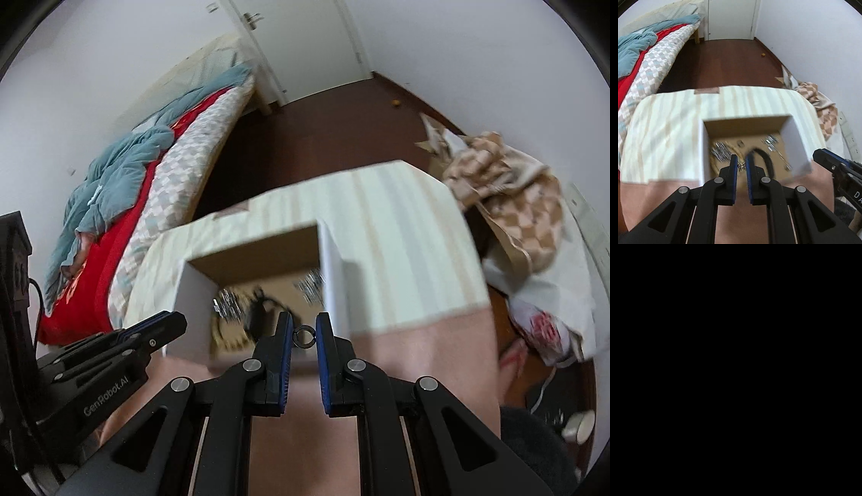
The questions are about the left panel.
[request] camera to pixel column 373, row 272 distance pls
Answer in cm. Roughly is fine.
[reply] Somewhere near 24cm.
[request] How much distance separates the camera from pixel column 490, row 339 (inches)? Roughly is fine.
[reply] Looks like 6in.
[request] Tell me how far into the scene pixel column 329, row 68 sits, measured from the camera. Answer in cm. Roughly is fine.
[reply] About 160cm from the camera.
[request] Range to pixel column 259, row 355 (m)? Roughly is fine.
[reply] Looks like 0.08m.
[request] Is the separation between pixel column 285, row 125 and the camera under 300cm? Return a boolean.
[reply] true
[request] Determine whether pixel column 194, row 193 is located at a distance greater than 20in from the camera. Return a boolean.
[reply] true
